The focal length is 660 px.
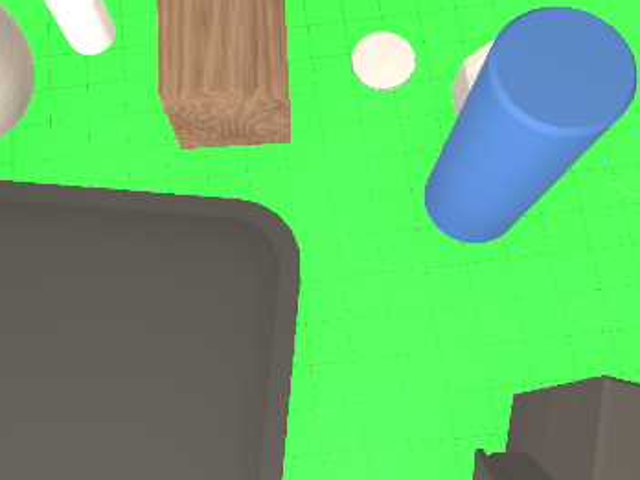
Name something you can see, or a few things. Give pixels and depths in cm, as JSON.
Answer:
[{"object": "cube", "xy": [225, 59], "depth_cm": 21.2}, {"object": "cylinder", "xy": [528, 120], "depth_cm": 15.7}, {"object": "tray", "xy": [68, 370], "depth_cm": 22.0}, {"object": "coin", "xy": [383, 61], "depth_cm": 25.9}]

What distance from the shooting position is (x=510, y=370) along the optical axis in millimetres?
228

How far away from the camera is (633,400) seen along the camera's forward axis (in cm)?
15.5

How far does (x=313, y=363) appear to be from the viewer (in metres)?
0.226

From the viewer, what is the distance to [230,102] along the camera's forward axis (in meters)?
0.217

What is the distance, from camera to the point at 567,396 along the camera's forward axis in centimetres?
17.7

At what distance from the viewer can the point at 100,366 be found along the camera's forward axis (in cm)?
22.1

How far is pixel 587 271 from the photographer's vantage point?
23.9 cm

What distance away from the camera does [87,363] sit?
221 millimetres
